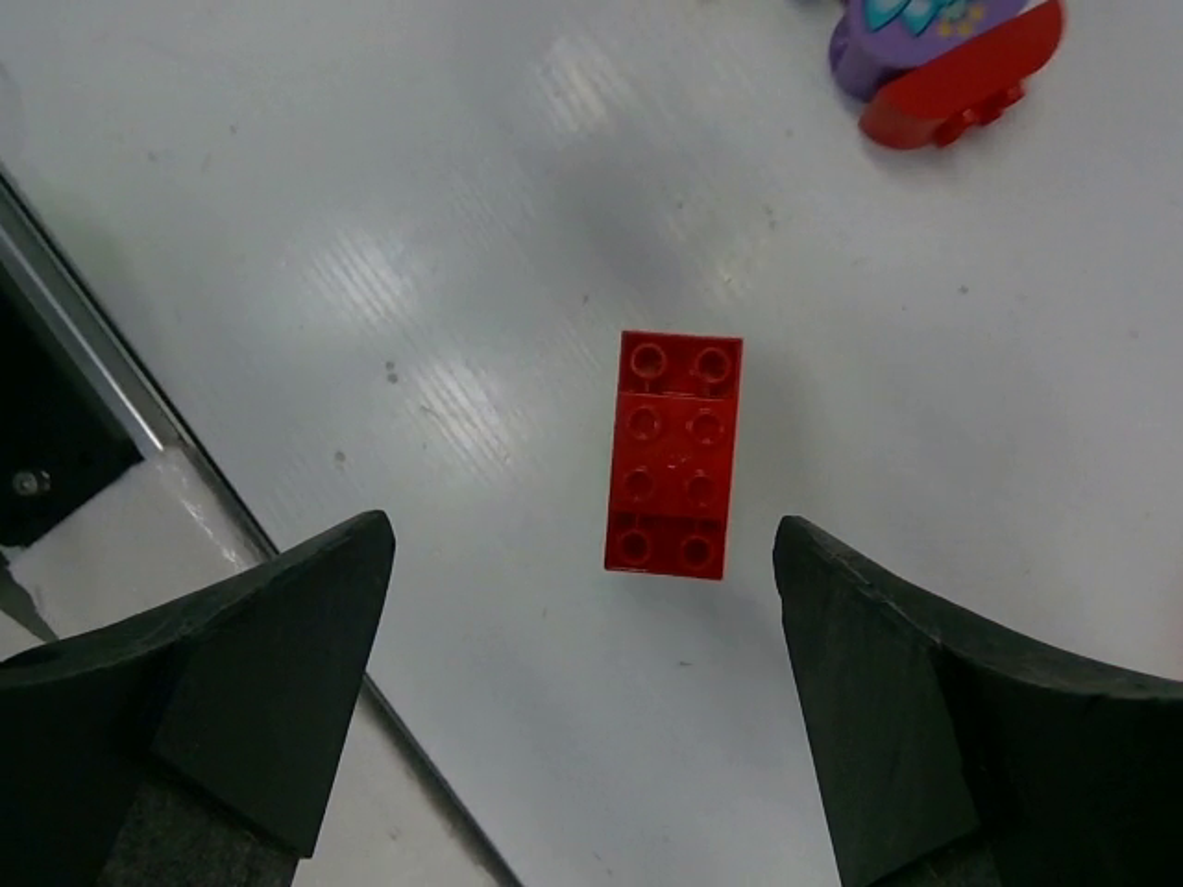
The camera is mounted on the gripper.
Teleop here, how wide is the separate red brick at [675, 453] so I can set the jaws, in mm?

31 mm

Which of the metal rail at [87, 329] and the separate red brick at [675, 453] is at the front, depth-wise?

the separate red brick

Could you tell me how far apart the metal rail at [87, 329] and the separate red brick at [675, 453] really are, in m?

0.263 m

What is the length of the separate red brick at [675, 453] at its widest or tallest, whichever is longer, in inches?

2.5 in

